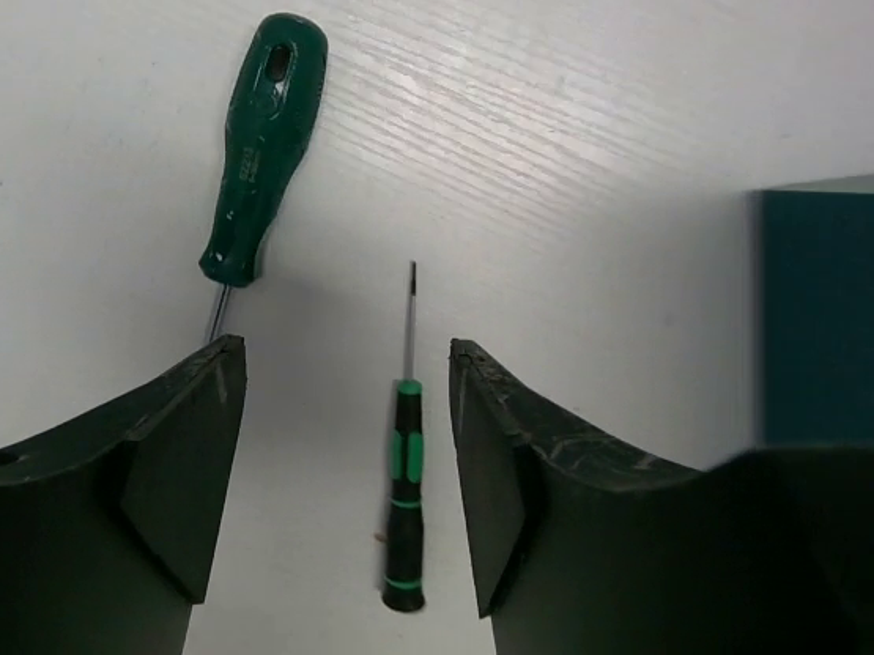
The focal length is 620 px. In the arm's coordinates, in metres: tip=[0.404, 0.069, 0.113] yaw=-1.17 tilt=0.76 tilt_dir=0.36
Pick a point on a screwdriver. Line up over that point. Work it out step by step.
Screwdriver: at (281, 79)
Spot straight below the gripper: (346, 293)
Offset right in the picture ≈ -0.021 m
Offset up in the picture ≈ 0.078 m
Picture right, in the arm's axes = (cos(yaw), sin(yaw)) = (cos(-1.17), sin(-1.17)) = (0.390, -0.921)
Picture up, in the arm's axes = (-sin(yaw), cos(yaw)) = (0.921, 0.390)
Move = offset right × picture right + offset up × picture up = -0.021 × (0.390, -0.921) + 0.078 × (0.921, 0.390) = (0.064, 0.050) m
Goal = tip + move = (0.404, 0.069) + (0.064, 0.050) = (0.468, 0.119) m
Distance to move = √(0.064² + 0.050²) = 0.081 m
Lined up before moving (within 0.02 m)? 0.081 ≥ 0.02, so no
